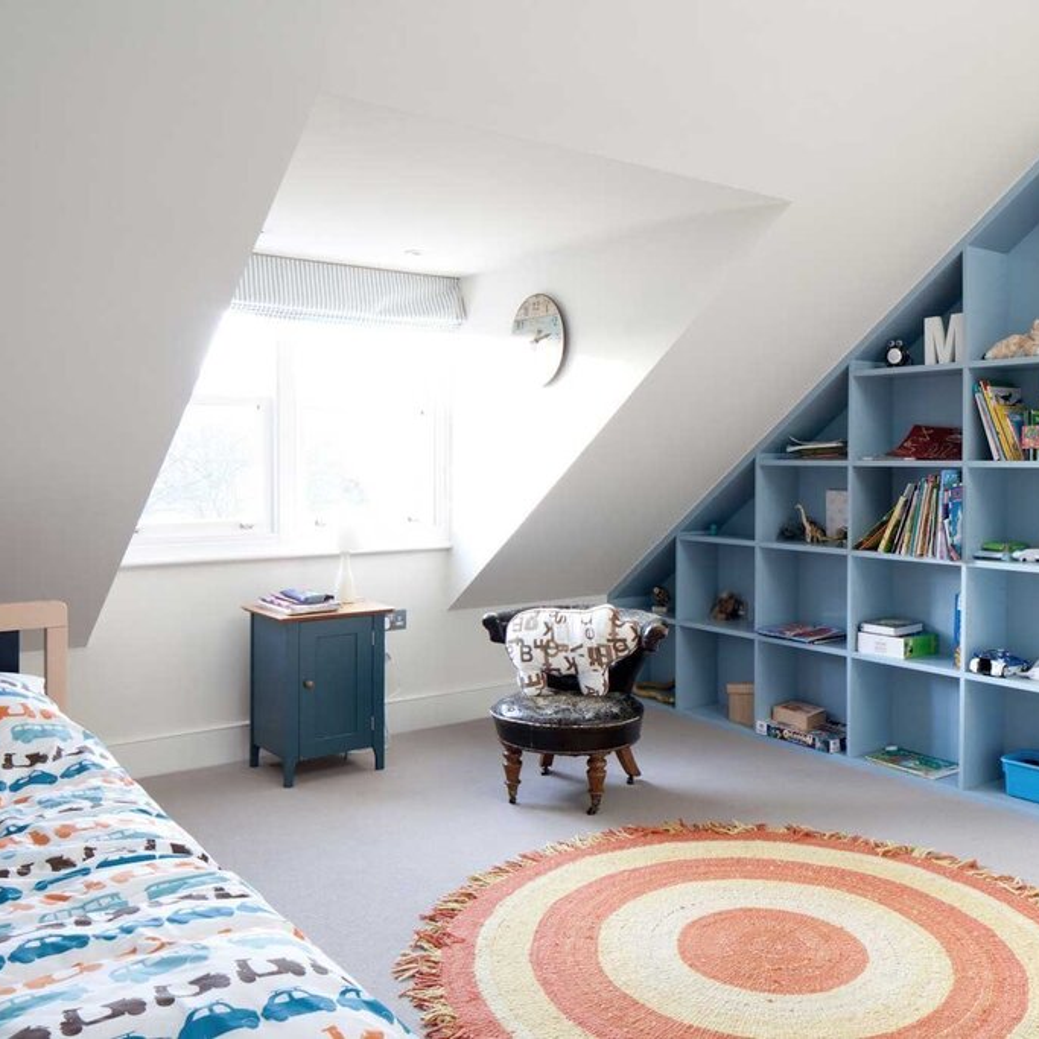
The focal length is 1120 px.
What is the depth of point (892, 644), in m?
4.37
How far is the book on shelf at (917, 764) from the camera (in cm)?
437.3
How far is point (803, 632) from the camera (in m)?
4.75
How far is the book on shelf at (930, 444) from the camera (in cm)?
431.2
